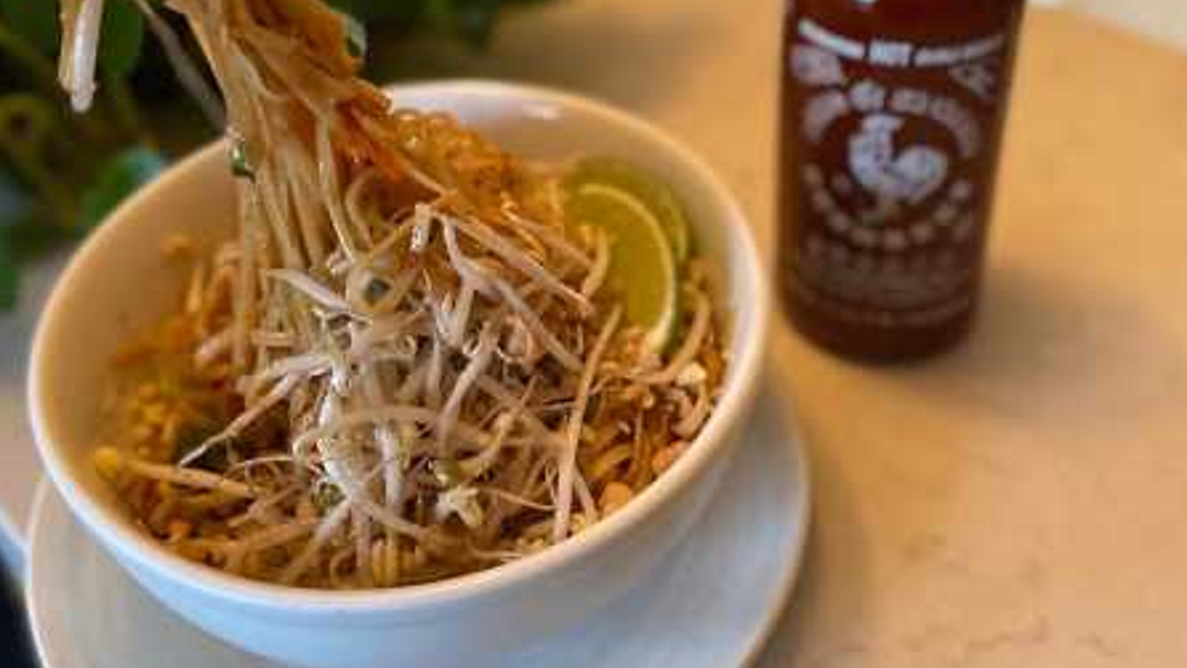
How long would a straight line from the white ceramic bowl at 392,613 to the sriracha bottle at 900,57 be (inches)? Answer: 8.5 inches
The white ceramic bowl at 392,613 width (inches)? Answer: 7.3 inches
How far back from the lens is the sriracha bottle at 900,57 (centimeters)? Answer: 63.1 centimeters
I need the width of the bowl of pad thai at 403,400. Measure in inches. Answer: 7.6 inches
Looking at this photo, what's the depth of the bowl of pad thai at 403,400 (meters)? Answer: 0.582 meters
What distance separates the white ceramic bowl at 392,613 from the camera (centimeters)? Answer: 52.9 centimeters
